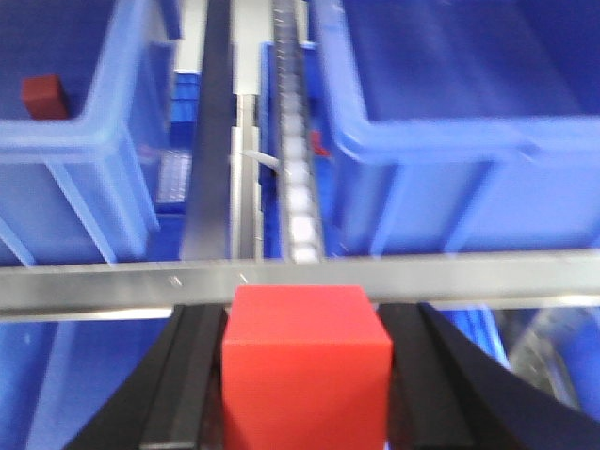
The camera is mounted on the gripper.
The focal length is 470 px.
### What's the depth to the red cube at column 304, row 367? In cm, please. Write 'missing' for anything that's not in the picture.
9.1

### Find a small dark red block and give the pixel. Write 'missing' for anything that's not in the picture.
column 44, row 98

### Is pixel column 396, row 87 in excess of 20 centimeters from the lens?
Yes

